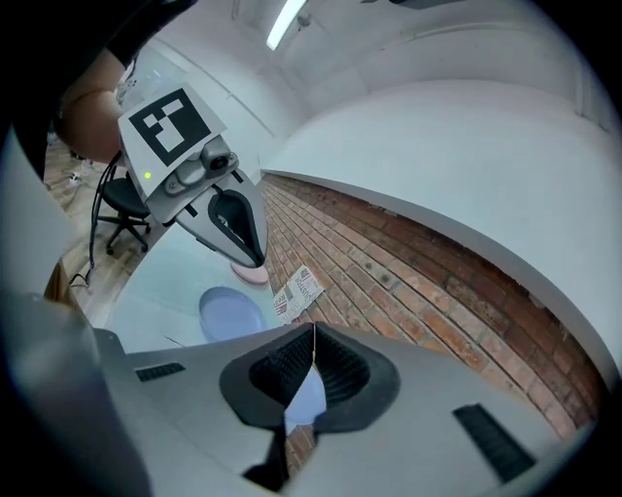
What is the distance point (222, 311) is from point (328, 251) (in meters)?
0.534

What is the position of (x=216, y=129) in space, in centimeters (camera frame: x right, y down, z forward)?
(-8.9, -11.0, 9.8)

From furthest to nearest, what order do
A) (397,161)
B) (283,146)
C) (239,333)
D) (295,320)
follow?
1. (283,146)
2. (295,320)
3. (397,161)
4. (239,333)

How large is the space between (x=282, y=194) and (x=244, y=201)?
4.946ft

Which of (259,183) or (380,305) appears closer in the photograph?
(380,305)

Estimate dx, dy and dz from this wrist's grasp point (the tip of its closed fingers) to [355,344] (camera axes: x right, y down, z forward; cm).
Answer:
(3.1, 0.0, -3.5)

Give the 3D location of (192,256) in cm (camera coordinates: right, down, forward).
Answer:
(-52.8, 3.6, 54.5)

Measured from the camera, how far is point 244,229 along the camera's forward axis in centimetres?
17.8

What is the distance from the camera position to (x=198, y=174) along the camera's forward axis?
10.8cm

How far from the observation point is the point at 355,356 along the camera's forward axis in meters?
0.064

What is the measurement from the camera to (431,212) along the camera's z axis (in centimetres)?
36.5

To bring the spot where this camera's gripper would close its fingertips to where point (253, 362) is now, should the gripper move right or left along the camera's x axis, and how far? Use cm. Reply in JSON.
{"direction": "left", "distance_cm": 1.9}

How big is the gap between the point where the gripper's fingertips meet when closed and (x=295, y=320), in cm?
62.3

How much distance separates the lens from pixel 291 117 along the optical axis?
2623 millimetres

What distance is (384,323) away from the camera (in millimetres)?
429

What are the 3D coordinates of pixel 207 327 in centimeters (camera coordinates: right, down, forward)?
(-31.8, 24.0, 35.8)

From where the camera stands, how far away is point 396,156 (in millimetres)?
536

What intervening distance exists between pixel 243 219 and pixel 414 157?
0.670 m

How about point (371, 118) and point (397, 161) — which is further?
point (371, 118)

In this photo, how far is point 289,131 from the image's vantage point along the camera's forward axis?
9.093ft

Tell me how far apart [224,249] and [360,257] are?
1.814 feet

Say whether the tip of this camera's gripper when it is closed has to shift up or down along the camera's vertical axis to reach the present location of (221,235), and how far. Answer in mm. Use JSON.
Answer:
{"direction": "up", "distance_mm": 67}

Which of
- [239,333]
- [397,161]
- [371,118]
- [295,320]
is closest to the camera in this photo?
[239,333]

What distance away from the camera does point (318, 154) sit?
42.72 inches

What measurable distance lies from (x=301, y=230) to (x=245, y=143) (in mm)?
2958

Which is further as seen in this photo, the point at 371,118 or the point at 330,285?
the point at 371,118

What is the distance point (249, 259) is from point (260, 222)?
0.161ft
